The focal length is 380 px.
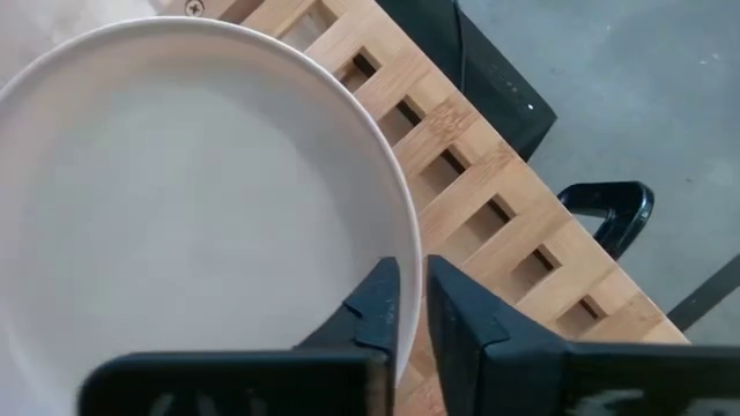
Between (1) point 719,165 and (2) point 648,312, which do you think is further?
(1) point 719,165

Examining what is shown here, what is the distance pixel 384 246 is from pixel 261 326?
61mm

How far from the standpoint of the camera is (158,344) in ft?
0.504

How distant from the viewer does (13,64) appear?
0.341 m

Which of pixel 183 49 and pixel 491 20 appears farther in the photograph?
pixel 491 20

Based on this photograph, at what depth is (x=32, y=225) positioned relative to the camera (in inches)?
5.87

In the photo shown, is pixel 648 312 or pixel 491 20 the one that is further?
pixel 491 20

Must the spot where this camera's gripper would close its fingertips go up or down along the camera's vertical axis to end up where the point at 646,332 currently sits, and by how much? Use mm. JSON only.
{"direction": "down", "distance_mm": 30}

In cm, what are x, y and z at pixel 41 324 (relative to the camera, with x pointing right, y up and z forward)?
(-13.4, -4.6, 14.7)

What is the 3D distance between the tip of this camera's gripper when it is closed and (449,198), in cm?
5.1

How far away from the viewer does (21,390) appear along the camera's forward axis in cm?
14.1

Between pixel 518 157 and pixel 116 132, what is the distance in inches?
6.39

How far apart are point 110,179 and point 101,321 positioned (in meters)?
0.058

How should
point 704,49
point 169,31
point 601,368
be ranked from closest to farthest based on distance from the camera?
point 601,368
point 169,31
point 704,49

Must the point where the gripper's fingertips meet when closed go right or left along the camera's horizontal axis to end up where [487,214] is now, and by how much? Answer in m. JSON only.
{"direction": "right", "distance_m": 0.035}

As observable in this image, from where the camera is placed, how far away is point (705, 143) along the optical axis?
1093 mm

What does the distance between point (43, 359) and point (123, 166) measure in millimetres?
81

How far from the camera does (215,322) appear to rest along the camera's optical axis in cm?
15.3

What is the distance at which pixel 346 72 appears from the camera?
15.8cm

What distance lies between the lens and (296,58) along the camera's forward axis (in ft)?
0.435

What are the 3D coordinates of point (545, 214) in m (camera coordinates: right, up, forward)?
(0.067, -0.002, 0.149)

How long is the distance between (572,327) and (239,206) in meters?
0.144

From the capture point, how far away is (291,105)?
0.144 metres

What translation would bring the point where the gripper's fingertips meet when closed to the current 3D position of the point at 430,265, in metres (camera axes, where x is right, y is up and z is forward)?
(0.003, 0.004, -0.011)

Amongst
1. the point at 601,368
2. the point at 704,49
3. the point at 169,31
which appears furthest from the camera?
the point at 704,49

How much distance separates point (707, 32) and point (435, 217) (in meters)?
1.427

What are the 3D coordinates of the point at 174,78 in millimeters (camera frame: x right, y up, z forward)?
(-80, 52, 146)
